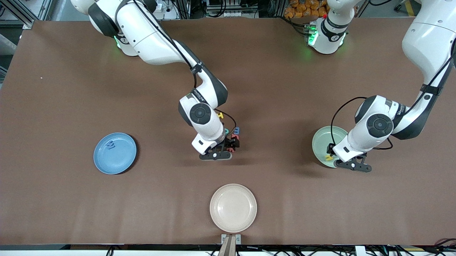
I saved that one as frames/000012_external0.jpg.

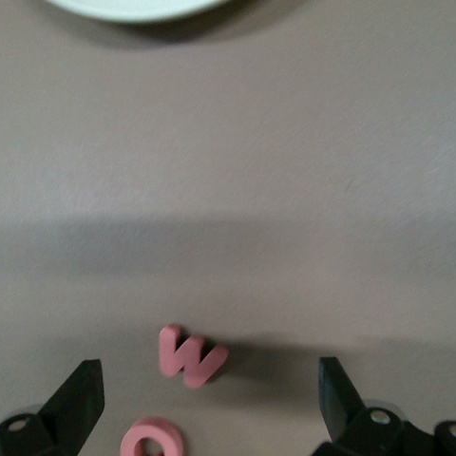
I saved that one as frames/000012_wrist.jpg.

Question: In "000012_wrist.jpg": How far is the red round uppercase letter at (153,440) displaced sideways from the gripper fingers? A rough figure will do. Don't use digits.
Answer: Three centimetres left.

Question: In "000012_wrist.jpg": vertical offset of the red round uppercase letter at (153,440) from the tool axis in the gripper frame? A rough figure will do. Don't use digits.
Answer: Six centimetres down.

